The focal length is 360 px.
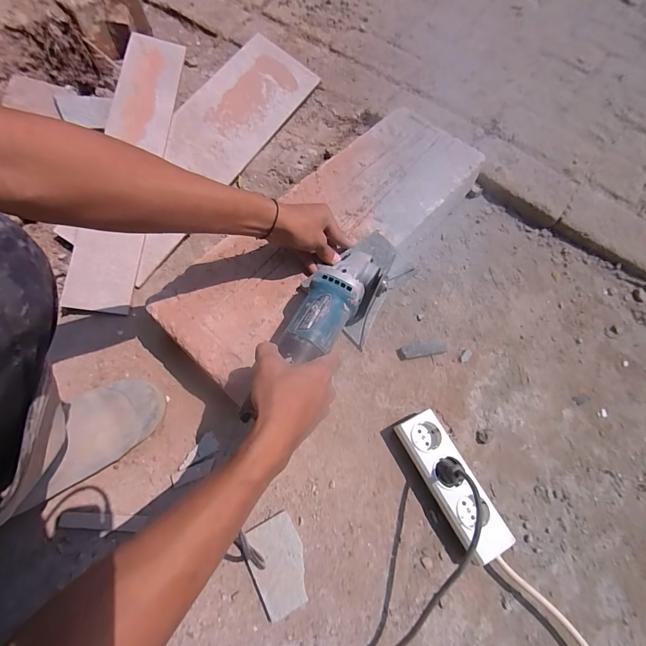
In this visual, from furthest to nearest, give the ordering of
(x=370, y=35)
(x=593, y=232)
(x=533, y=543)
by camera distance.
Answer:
(x=370, y=35), (x=593, y=232), (x=533, y=543)

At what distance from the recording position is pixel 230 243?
0.537 meters

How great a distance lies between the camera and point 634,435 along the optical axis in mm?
555

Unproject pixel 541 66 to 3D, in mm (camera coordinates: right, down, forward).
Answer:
(510, -599, 832)

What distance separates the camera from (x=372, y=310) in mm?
485

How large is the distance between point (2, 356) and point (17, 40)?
899 millimetres

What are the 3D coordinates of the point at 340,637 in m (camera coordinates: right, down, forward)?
(0.021, 0.378, 0.427)

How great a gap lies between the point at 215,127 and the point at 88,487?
66.8cm

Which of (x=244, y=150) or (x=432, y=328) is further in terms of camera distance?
(x=244, y=150)

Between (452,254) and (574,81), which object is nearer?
(452,254)

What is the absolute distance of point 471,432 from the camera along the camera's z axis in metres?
0.539

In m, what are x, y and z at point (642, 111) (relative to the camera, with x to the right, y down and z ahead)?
(0.713, -0.471, 0.794)

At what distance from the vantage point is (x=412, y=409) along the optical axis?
550 mm

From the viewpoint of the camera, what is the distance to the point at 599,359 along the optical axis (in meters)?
0.604

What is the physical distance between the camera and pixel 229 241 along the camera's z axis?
53.7 centimetres

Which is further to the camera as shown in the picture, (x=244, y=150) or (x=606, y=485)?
(x=244, y=150)

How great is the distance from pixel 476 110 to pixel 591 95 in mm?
288

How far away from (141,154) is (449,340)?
508mm

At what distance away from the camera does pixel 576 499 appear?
20.08 inches

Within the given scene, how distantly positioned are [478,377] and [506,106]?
618 millimetres

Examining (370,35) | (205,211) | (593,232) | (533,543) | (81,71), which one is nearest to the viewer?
(205,211)

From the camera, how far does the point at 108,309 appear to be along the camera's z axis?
0.581 metres

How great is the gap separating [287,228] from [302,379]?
190mm
